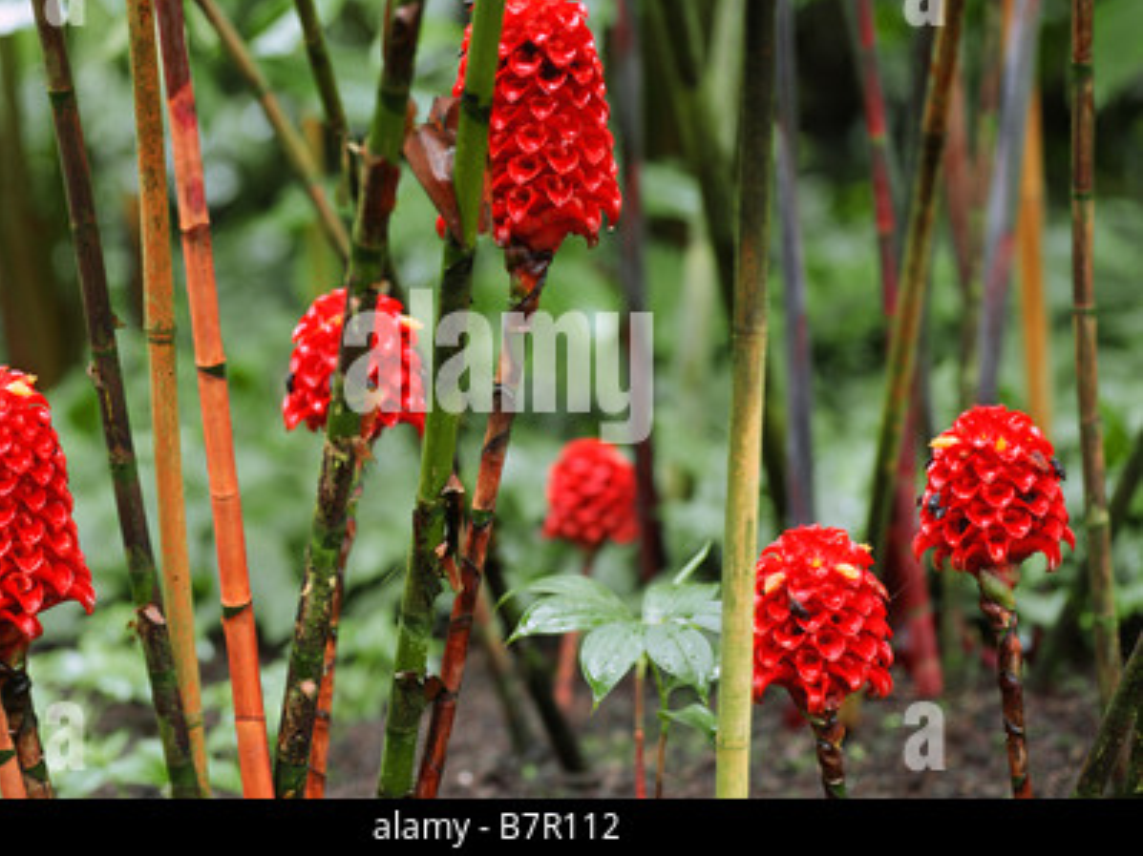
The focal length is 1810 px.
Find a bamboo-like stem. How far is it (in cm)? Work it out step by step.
Pixel: (479, 513)
Endpoints: (428, 794), (531, 256)
Apparent size = √((531 - 428)² + (794 - 256)²) = 548 px
Real size ≈ 28.5 cm
Distance from the camera = focal length × real size / apparent size = 1810 × 28.5 / 548 = 94.1 cm
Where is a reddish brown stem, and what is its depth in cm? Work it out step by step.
Pixel: (1009, 677)
Endpoints: (992, 574), (1024, 797)
Apparent size = √((1024 - 992)² + (797 - 574)²) = 225 px
Real size ≈ 12.2 cm
Distance from the camera = focal length × real size / apparent size = 1810 × 12.2 / 225 = 98.1 cm
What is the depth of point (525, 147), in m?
0.902
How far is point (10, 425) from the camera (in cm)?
89.7
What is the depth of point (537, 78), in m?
0.904
